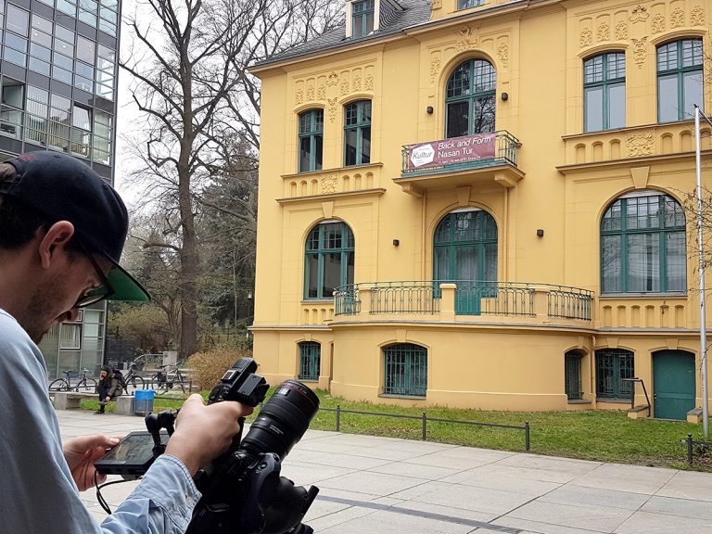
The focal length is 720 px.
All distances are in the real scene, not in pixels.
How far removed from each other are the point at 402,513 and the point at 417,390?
1190 cm

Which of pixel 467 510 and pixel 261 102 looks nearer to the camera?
pixel 467 510

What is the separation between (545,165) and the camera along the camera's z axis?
22.1m

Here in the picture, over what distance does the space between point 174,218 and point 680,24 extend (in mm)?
27683

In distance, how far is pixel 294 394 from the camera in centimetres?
255

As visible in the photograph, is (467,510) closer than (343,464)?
Yes

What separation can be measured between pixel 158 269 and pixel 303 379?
1910 cm

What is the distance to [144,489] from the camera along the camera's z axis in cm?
155

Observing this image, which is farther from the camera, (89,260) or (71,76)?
(71,76)

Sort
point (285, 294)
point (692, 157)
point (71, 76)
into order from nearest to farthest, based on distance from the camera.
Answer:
point (692, 157) < point (285, 294) < point (71, 76)

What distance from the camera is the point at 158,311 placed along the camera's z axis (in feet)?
162

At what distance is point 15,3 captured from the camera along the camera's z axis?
106ft

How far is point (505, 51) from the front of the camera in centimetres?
2305

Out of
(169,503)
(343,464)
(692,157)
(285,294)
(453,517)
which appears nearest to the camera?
(169,503)

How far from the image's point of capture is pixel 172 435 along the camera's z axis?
175 centimetres

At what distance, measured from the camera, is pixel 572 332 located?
64.6 ft

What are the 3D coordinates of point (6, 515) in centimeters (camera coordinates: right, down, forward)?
(-57, 41, 115)

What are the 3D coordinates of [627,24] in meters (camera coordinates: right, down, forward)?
(7.96, -7.12, 21.38)

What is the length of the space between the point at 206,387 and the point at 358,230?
7.32 metres

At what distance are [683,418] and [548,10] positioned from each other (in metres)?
12.7

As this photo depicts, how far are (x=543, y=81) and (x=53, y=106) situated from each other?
2344 centimetres

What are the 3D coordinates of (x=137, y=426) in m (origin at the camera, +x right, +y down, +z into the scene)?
(-4.69, 3.43, 15.29)

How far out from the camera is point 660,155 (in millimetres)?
20337
